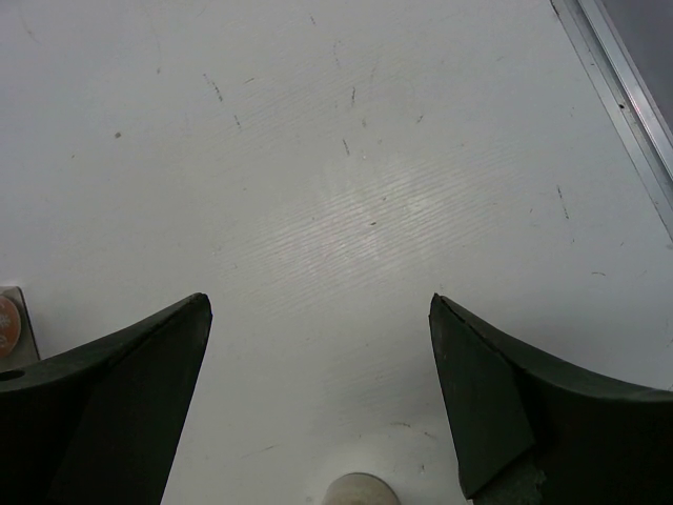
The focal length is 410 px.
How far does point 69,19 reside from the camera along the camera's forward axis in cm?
41.8

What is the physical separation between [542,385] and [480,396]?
0.029 meters

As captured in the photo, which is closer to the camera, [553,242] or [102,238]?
[553,242]

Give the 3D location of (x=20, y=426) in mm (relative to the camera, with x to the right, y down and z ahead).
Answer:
(-48, 25, 62)

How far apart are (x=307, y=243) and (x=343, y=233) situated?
32 millimetres

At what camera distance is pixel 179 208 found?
0.381 meters

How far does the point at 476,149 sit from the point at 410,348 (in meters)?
0.165

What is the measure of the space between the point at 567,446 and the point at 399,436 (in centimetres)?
28.9

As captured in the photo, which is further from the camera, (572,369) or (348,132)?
(348,132)

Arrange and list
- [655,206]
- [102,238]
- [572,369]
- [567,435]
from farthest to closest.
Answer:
[102,238], [655,206], [572,369], [567,435]

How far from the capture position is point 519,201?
31.3cm

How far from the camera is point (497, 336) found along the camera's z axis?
0.104 metres

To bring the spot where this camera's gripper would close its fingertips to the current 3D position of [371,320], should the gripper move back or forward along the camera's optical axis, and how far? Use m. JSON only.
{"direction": "forward", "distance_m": 0.186}

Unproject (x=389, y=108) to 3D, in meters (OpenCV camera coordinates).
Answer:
(0.043, -0.124, 0.339)

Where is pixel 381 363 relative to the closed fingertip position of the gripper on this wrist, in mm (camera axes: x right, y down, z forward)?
(42, 68, 183)

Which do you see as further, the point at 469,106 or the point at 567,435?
the point at 469,106

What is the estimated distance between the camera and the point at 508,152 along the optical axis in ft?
1.037

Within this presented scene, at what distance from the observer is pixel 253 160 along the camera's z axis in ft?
1.198

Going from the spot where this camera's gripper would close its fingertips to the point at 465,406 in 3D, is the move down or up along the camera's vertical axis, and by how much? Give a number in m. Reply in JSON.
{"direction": "down", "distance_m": 0.023}

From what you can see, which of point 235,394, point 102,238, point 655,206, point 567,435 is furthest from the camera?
point 102,238

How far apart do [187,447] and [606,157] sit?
42.0 centimetres

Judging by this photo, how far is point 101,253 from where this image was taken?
39.9 cm

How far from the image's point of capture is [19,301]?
1.374 ft

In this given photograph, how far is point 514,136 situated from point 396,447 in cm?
26.1

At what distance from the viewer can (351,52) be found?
0.348 metres

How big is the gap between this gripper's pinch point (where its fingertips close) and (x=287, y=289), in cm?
20.7

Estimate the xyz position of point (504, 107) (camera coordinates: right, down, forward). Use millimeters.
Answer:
(130, -117, 318)
